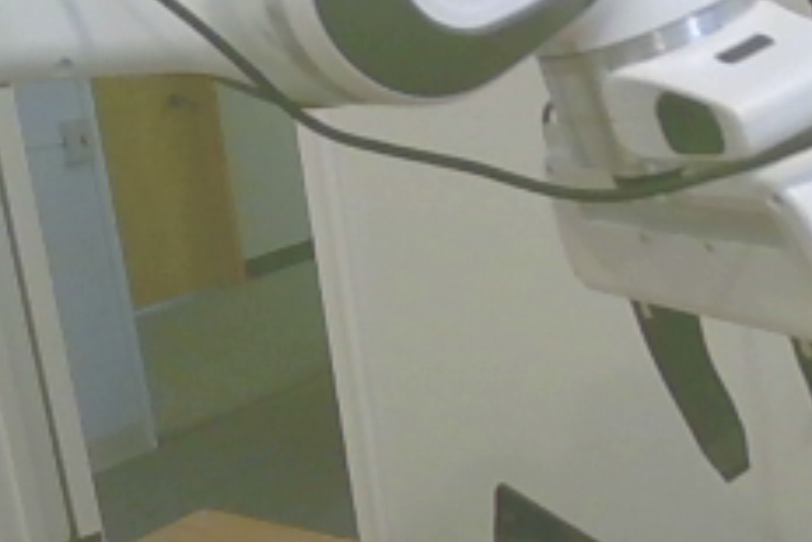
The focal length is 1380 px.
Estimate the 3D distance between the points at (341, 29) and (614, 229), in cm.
19.5
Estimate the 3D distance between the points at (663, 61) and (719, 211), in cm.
6.6
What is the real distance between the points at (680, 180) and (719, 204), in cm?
1.7
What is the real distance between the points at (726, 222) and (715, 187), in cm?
2.0
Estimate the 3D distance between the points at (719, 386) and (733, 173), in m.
0.165
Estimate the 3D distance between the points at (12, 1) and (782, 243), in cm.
29.2
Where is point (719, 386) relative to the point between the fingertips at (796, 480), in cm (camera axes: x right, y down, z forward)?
-2.9, -4.1, 2.4
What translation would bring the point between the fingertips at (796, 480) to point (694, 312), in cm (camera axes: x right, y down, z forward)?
-4.2, -7.4, 1.1
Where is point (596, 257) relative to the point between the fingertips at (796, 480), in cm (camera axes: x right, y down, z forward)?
-8.5, -10.0, 2.1
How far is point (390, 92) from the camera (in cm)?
47.3
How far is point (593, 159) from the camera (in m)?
0.539
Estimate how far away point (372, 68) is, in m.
0.461
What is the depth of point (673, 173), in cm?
53.2
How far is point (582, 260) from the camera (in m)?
0.645
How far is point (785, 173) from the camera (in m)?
0.472
